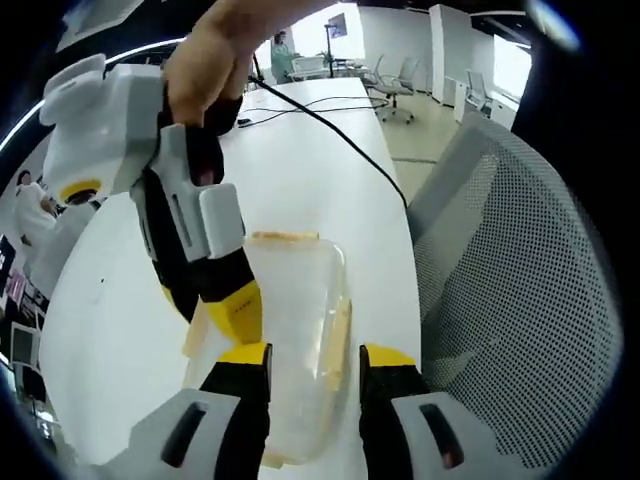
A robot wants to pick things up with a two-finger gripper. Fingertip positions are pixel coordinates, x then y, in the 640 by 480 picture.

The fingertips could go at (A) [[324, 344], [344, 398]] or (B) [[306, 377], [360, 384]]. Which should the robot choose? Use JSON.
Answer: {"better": "B", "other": "slips"}

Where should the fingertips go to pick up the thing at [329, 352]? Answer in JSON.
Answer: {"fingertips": [[315, 344], [361, 339]]}

